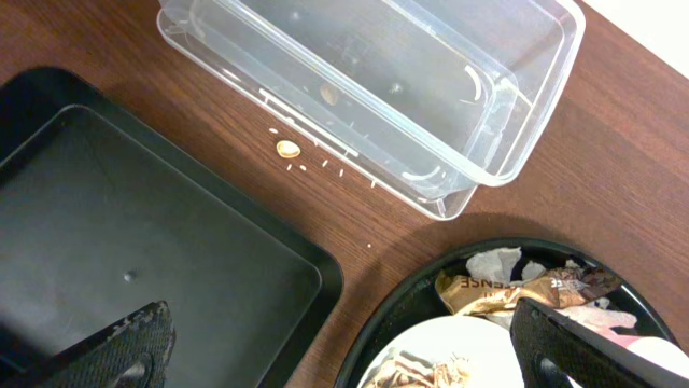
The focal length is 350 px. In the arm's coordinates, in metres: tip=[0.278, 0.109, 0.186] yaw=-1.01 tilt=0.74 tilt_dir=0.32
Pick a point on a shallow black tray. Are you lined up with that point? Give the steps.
Shallow black tray: at (412, 305)
Going straight down, the gripper lands at: (292, 297)
Offset right in the picture ≈ 0.102 m
Offset up in the picture ≈ -0.006 m
Picture right, in the arm's axes = (cos(yaw), sin(yaw)) = (cos(-1.01), sin(-1.01)) = (0.532, -0.847)
Picture up, in the arm's axes = (-sin(yaw), cos(yaw)) = (0.847, 0.532)
Move = offset right × picture right + offset up × picture up = 0.102 × (0.532, -0.847) + (-0.006) × (0.847, 0.532) = (0.049, -0.090) m
New position = tip + move = (0.278, 0.109) + (0.049, -0.090) = (0.327, 0.019) m
Distance to move = √(0.049² + (-0.090)²) = 0.102 m
Lined up (within 0.02 m)? 0.102 ≥ 0.02, so no
